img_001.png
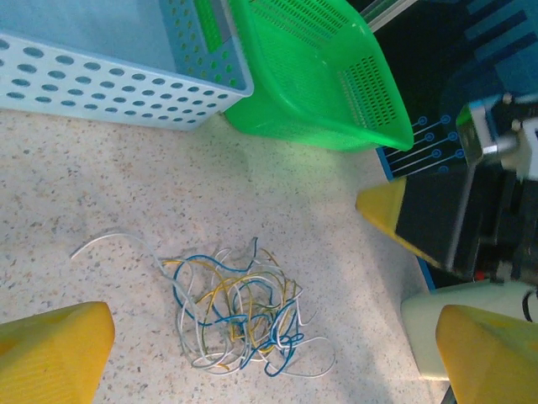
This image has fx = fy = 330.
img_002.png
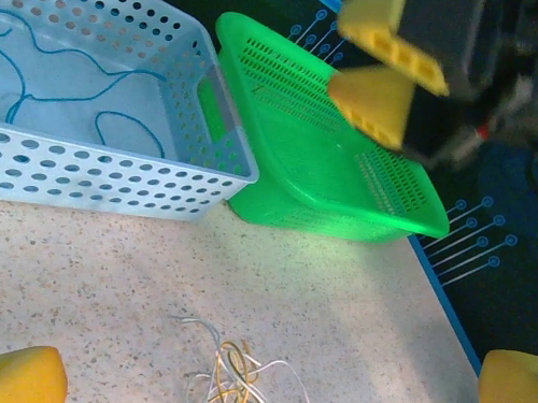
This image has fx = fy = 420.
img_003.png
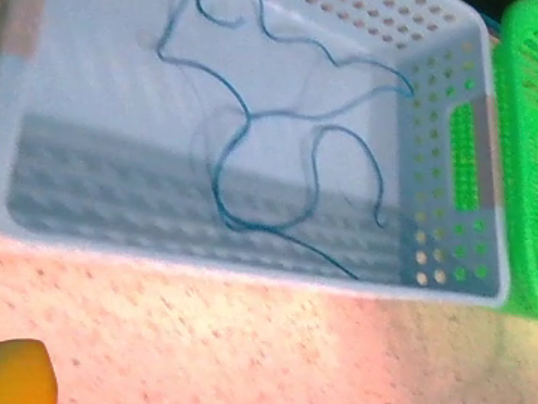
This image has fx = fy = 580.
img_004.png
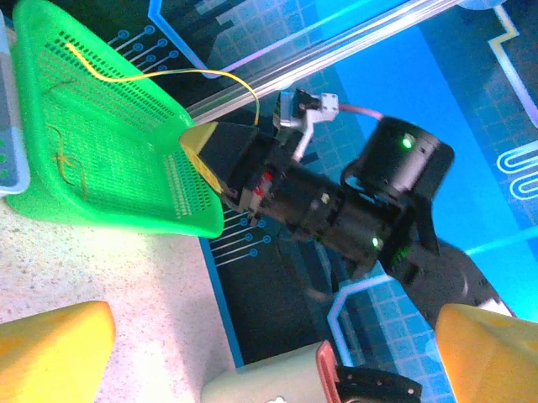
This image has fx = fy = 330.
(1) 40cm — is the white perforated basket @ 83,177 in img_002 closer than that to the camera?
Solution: yes
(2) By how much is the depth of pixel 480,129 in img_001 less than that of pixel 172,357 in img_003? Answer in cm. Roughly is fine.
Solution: 9cm
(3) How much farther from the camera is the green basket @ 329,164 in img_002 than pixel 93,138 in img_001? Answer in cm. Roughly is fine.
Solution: 40cm
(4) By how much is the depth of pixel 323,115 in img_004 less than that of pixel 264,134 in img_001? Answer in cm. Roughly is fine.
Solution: 8cm
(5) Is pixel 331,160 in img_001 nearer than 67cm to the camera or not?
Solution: yes
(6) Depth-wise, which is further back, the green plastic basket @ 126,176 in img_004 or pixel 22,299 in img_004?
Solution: the green plastic basket @ 126,176 in img_004
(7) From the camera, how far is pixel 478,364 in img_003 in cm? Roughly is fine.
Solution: 44cm
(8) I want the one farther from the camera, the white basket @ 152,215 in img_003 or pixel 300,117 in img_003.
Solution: pixel 300,117 in img_003
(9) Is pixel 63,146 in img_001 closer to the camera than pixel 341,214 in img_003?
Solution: yes
